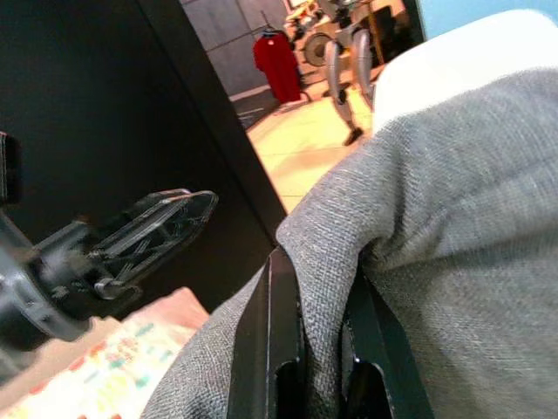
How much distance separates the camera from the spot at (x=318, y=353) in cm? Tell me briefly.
7.0 centimetres, roughly.
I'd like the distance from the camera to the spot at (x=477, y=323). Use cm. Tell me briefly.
9.2 centimetres or so.
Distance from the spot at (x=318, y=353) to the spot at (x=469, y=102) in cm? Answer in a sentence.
I'd say 7.0 centimetres.
